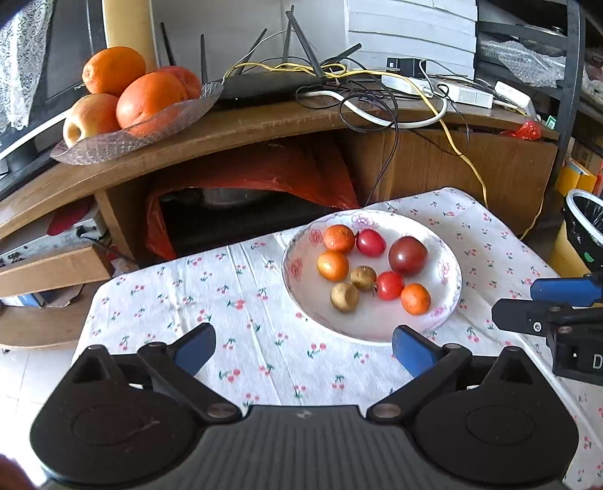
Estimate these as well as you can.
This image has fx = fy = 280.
Operator: How far apart are the plate seen at column 449, row 271 and the spot at column 248, row 184 in real space, point to point? In inches, please. No need to be exact.
Robot: 11 inches
Operator: What distance separates the plate seen at column 449, row 271 from the camera? In inches, please. No need to be exact.
Robot: 10 inches
Operator: I want the depth gap: how far behind the spot at column 184, row 362 is the spot at column 182, row 227? In inches, please. No need to be exact.
Robot: 13 inches
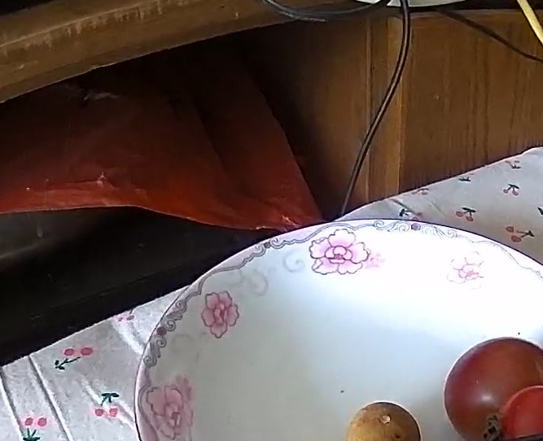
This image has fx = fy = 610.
Operator: How far apart are the flowered bowl seen at column 230, row 317 and the brown longan-like fruit seen at column 383, row 437 in real space, point to point? In inches, please. No need to be exact.
Robot: 4 inches
Operator: What distance separates the red tomato seen at column 537, row 412 from the camera? In inches, please. No need to be exact.
Robot: 6 inches
Operator: I want the depth gap: how far behind the brown longan-like fruit seen at column 383, row 437 is the flowered bowl seen at column 230, row 317? In inches, please. No need to be exact.
Robot: 3 inches
